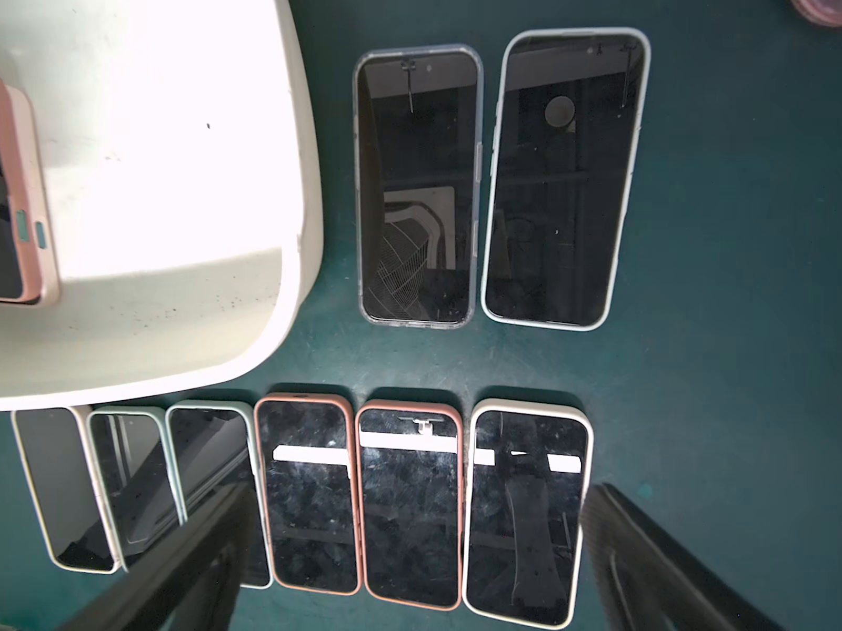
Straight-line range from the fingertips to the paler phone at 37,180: 14 inches.
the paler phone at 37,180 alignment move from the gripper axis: Left: 11 inches / up: 2 inches.
